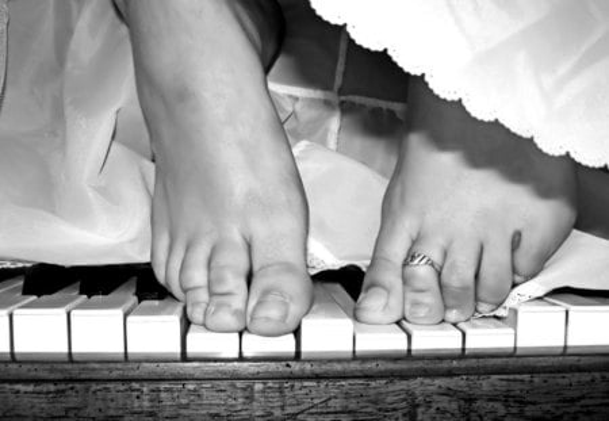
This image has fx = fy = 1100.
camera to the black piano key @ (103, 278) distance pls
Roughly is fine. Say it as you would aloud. fifty centimetres
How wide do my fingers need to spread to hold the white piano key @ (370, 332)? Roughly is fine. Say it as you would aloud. two centimetres
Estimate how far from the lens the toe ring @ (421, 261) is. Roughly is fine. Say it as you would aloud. fifty-one centimetres
